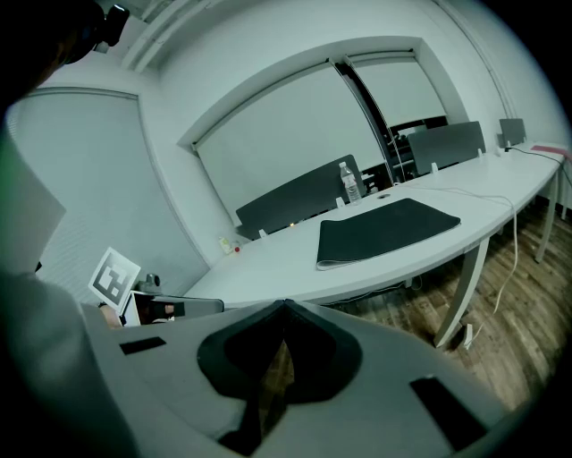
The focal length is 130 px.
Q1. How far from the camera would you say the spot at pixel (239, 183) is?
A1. 99 cm

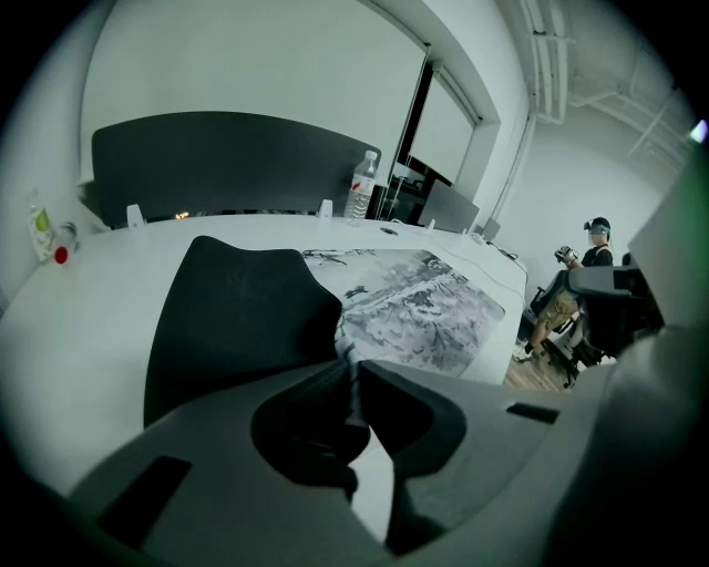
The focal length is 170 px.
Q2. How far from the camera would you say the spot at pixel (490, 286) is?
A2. 43 cm

